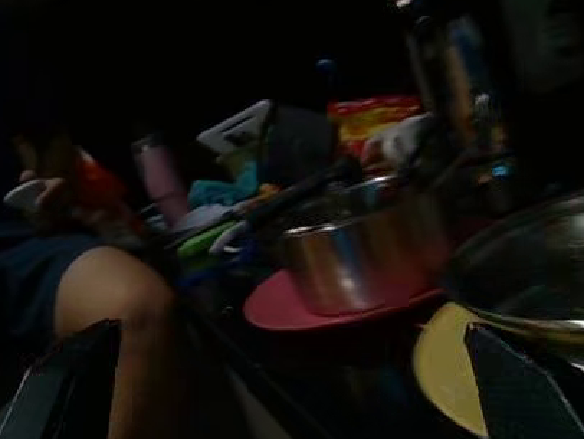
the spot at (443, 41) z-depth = 23.4 in
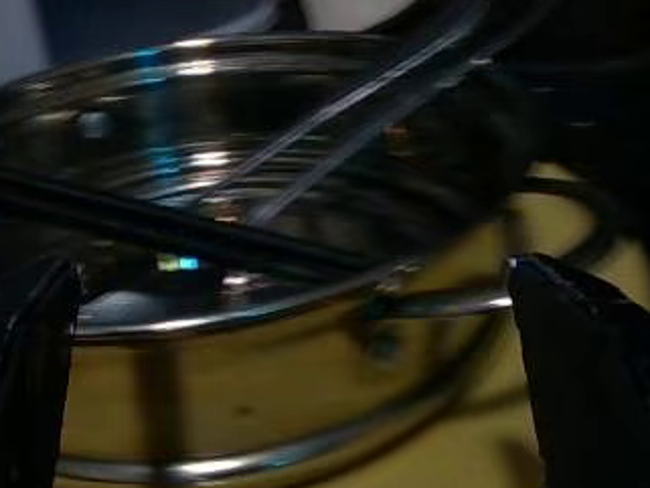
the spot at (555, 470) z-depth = 3.9 in
